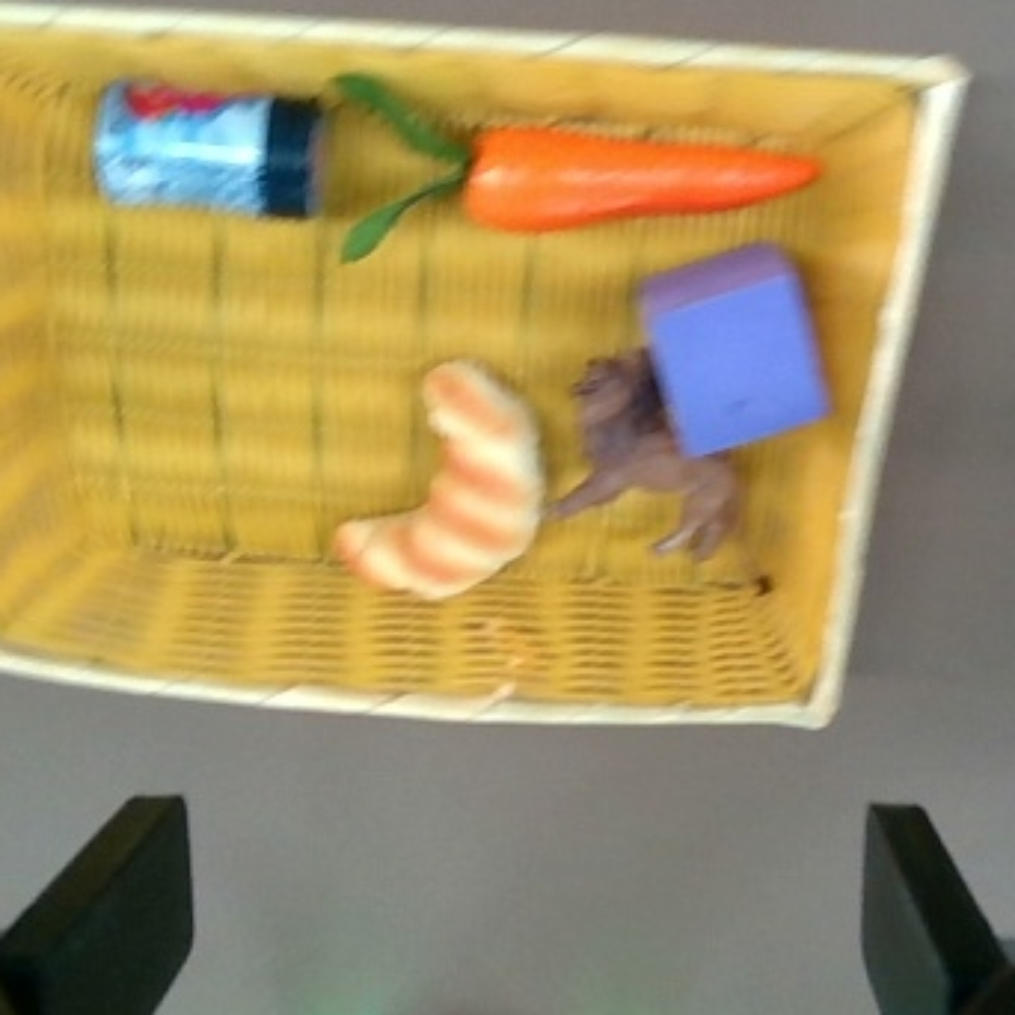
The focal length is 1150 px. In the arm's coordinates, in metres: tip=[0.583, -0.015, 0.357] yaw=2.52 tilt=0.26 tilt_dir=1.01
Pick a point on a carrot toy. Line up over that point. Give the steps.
Carrot toy: at (526, 176)
Going straight down, the gripper lands at: (566, 245)
Gap right in the image ≈ -0.013 m
Gap up in the image ≈ 0.036 m
Image right, in the arm's axes = (cos(yaw), sin(yaw)) = (cos(2.52), sin(2.52)) = (-0.813, 0.582)
Image up, in the arm's axes = (-sin(yaw), cos(yaw)) = (-0.582, -0.813)
Move = gap right × image right + gap up × image up = -0.013 × (-0.813, 0.582) + 0.036 × (-0.582, -0.813) = (-0.010, -0.037) m
Goal = tip + move = (0.583, -0.015) + (-0.010, -0.037) = (0.573, -0.052) m
Length of the move = √((-0.010)² + (-0.037)²) = 0.038 m
Lined up before the move (within 0.02 m)? 0.038 ≥ 0.02, so no
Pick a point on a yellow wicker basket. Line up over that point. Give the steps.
Yellow wicker basket: at (164, 393)
Going straight down, the gripper lands at: (566, 245)
Gap right in the image ≈ -0.180 m
Gap up in the image ≈ -0.063 m
Image right, in the arm's axes = (cos(yaw), sin(yaw)) = (cos(2.52), sin(2.52)) = (-0.813, 0.582)
Image up, in the arm's axes = (-sin(yaw), cos(yaw)) = (-0.582, -0.813)
Move = gap right × image right + gap up × image up = -0.180 × (-0.813, 0.582) + (-0.063) × (-0.582, -0.813) = (0.183, -0.054) m
Goal = tip + move = (0.583, -0.015) + (0.183, -0.054) = (0.766, -0.069) m
Length of the move = √(0.183² + (-0.054)²) = 0.191 m
Lined up before the move (within 0.02 m)? 0.191 ≥ 0.02, so no
